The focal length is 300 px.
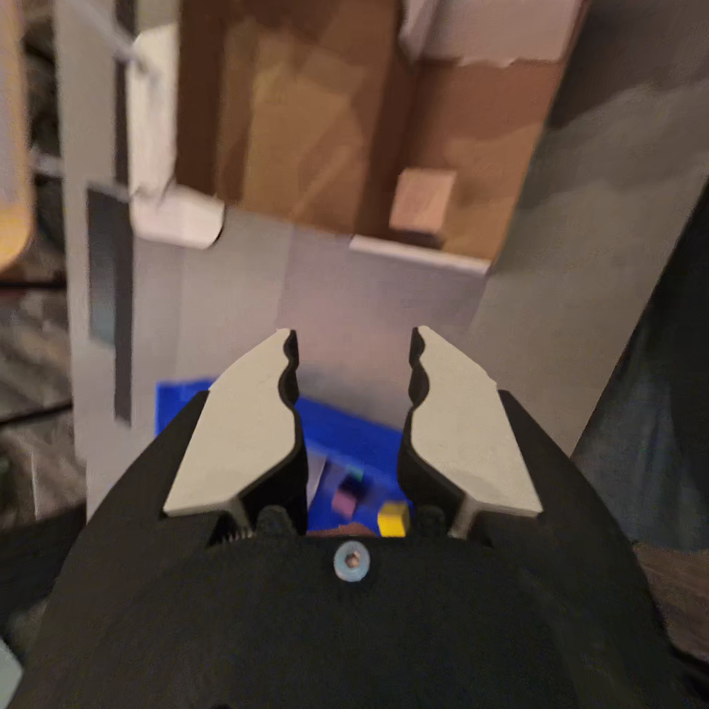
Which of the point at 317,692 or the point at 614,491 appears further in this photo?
the point at 614,491

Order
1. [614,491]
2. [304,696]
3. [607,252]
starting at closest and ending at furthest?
[304,696] < [607,252] < [614,491]

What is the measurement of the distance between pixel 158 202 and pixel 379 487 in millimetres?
445

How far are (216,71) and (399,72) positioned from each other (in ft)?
0.404

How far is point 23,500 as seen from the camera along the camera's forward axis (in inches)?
107.15

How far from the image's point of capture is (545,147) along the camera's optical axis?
0.705 ft

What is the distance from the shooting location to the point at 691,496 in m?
0.218

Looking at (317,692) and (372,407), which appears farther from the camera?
(372,407)

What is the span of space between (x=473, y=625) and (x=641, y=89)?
0.304 metres

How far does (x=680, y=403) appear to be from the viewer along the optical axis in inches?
8.20

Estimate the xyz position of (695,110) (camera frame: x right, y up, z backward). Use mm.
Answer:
(208, 149, -182)

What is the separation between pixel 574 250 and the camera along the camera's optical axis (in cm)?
21.8

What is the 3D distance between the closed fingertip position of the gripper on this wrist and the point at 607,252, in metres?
0.201

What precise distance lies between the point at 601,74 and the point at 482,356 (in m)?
0.203

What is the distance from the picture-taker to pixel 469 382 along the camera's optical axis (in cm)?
9.3

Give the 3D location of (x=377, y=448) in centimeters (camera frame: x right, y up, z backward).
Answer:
(1.9, -7.7, -24.4)

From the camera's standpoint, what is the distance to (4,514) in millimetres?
2755

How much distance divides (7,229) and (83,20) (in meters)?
0.386

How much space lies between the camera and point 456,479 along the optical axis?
0.065 m

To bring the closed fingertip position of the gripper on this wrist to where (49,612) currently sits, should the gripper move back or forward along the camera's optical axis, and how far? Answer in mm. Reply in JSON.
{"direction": "back", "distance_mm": 97}

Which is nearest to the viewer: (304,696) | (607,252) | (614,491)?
(304,696)

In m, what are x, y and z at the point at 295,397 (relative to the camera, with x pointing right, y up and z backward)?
(-0.021, -0.015, -0.106)

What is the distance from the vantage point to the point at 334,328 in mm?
313

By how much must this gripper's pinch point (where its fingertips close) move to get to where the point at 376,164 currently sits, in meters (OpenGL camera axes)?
(0.017, 0.133, -0.082)

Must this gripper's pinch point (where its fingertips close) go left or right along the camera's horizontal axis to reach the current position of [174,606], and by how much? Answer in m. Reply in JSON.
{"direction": "left", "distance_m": 0.027}

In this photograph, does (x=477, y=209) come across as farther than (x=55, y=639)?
Yes

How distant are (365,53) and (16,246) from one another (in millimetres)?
303
